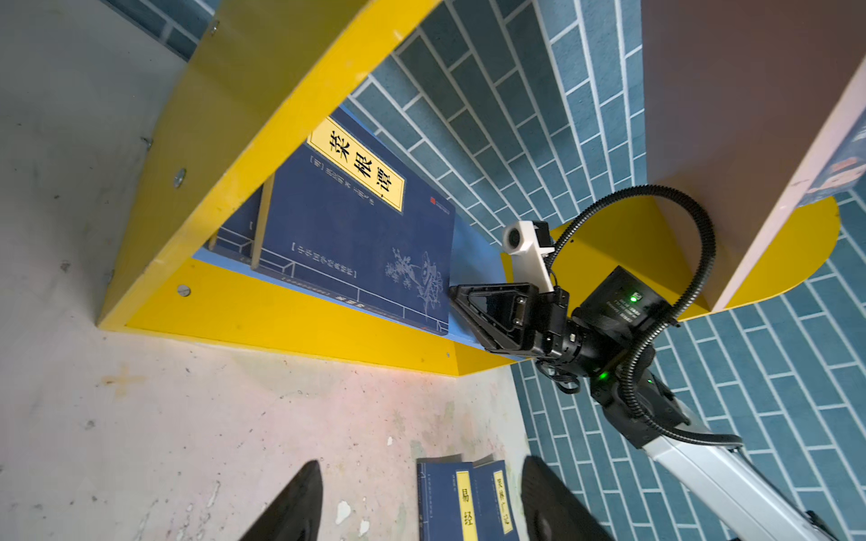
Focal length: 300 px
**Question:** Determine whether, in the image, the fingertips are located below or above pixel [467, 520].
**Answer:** Above.

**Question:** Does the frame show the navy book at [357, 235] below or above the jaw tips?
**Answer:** Above.

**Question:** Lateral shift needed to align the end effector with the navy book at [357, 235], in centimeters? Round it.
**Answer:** 4 cm to the left.

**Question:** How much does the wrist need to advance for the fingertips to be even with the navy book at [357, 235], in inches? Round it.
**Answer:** 6 in.

